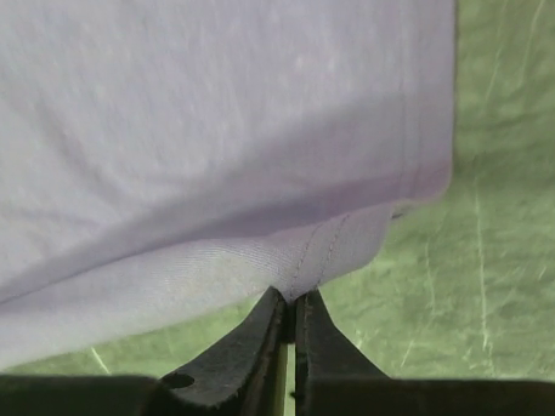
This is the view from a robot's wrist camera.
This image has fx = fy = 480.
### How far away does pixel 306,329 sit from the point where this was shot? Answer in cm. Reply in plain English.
Seen from the camera, pixel 306,329 lies at a depth of 10.0 cm.

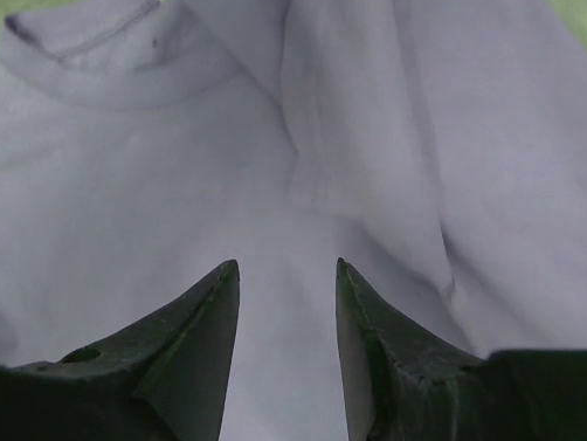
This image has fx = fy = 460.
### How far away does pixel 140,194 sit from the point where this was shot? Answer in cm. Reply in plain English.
Seen from the camera, pixel 140,194 lies at a depth of 24.6 cm.

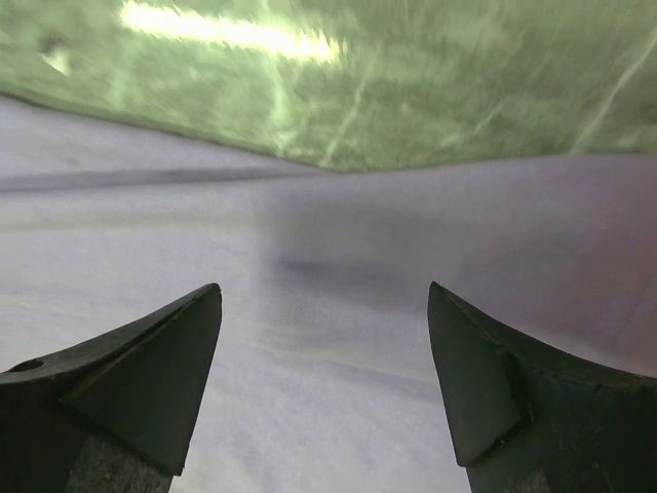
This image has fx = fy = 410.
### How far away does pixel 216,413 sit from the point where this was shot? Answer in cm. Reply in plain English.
Seen from the camera, pixel 216,413 lies at a depth of 21.7 cm.

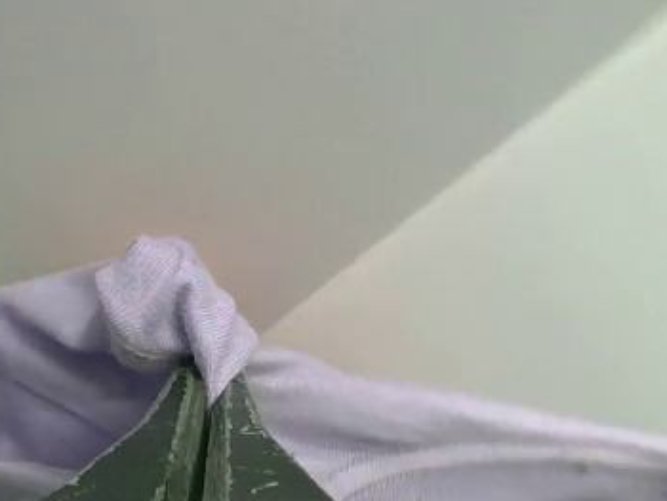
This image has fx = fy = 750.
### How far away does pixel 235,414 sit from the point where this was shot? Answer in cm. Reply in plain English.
Seen from the camera, pixel 235,414 lies at a depth of 11.2 cm.

